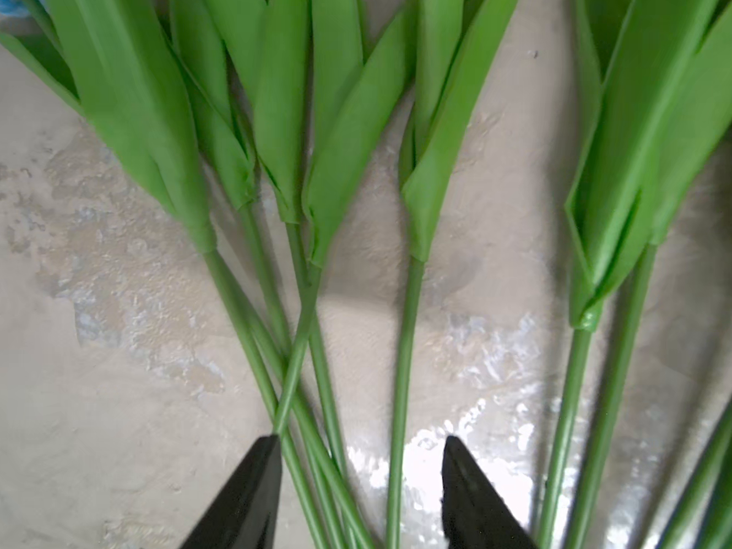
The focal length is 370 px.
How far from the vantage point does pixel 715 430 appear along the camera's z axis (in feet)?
0.399

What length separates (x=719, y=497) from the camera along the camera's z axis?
0.351ft

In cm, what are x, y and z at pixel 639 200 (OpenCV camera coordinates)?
(7.5, -2.0, 10.3)

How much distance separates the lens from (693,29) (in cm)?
8.2

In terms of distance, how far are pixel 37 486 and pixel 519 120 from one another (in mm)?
251

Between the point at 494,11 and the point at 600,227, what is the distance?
65 millimetres

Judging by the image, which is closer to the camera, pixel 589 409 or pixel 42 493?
pixel 589 409

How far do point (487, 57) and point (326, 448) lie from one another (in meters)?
0.138

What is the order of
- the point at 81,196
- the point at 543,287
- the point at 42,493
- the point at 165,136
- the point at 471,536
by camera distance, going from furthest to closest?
the point at 42,493 → the point at 81,196 → the point at 543,287 → the point at 165,136 → the point at 471,536

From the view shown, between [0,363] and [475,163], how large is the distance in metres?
0.221

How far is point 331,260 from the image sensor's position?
13.7 cm

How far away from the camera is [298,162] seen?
0.410 feet

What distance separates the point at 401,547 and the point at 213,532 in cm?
11.1

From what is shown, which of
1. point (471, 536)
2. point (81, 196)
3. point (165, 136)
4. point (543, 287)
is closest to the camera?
point (471, 536)

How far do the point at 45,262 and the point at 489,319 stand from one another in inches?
7.23

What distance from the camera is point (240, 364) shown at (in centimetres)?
15.0

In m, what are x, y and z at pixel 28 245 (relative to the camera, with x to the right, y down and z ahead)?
(-0.147, -0.012, 0.156)

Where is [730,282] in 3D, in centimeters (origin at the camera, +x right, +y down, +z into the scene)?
(11.4, 0.2, 11.9)

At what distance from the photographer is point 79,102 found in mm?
123

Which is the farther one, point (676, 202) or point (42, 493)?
point (42, 493)

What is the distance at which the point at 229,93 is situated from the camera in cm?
12.7

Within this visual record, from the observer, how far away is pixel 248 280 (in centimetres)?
14.3
